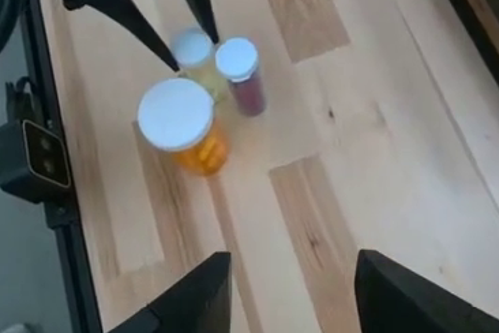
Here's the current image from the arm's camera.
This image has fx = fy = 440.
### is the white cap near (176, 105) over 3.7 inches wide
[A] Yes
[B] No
B

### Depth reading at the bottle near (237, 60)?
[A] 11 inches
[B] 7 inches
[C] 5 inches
A

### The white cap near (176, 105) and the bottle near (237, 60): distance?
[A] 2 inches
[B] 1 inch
A

